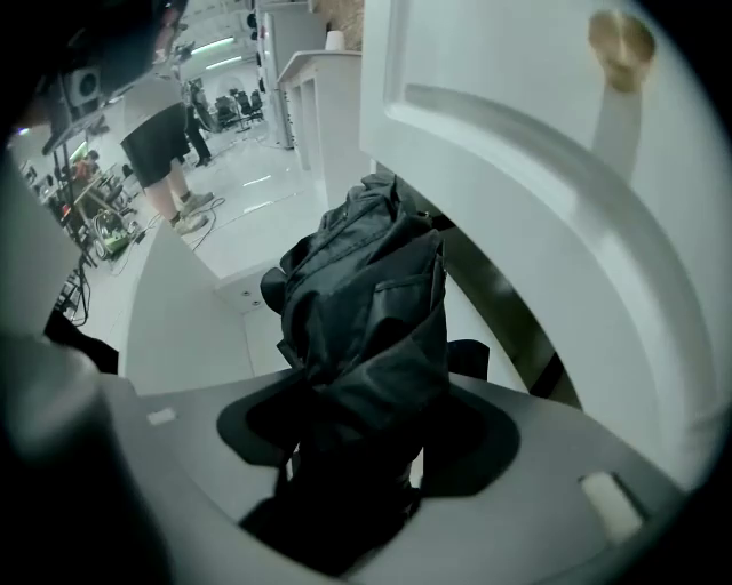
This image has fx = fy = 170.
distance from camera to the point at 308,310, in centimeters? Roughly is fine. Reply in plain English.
Roughly 9 centimetres.
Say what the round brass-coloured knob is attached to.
The white panelled door
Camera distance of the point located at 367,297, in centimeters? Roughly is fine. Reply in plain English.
9 centimetres.
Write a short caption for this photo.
Gripper with dark fabric bundle by a white cabinet
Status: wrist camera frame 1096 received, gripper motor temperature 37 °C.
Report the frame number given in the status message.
The wrist camera frame number is 1096.
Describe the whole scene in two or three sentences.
A fisheye wrist view shows a bundle of dark, wrinkled fabric at the gripper, in front of white furniture with a panelled door and a brass-coloured knob. Behind it is a bright room with a shiny white floor, where a person in dark shorts stands near cables and equipment. Some chairs and ceiling lights are visible farther back.
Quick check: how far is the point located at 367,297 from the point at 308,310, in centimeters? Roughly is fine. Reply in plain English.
~3 centimetres
